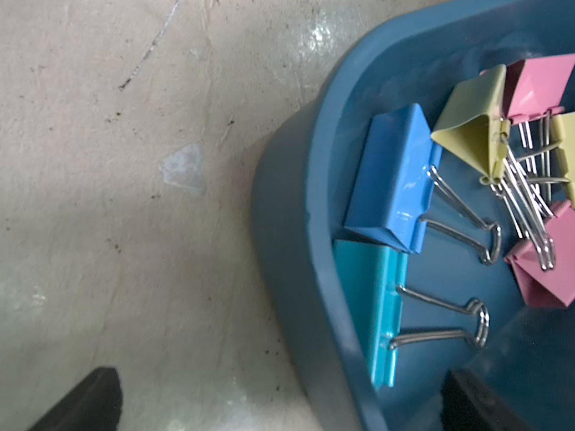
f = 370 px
<question>Give me the depth of pixel (402,271). (in centimetres) Format: JSON</question>
<answer>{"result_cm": 14.9}</answer>
<question>Is pixel (22,53) farther from the camera than pixel (289,419), or is it the other way around? Format: JSON</question>
<answer>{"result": "pixel (289,419)"}</answer>
<question>Q: distance between pixel (22,53) and pixel (58,118), in centimetres? Format: JSON</question>
<answer>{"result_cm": 2.0}</answer>
<question>Is pixel (473,127) located more distant from the camera compared to pixel (58,118)? Format: JSON</question>
<answer>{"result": true}</answer>
